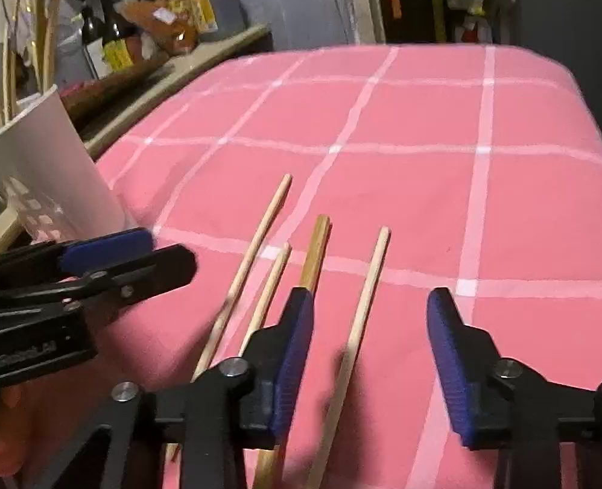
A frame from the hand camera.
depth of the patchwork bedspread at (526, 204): Patchwork bedspread not visible
depth gap the spot at pixel (383, 168) vs the pale chopstick at (362, 317): 70 mm
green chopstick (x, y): Not in frame
proximity winner the pink checked cloth at (429, 160) vs the spot at pixel (589, 200): The spot at pixel (589, 200)
white perforated utensil cup visible: Yep
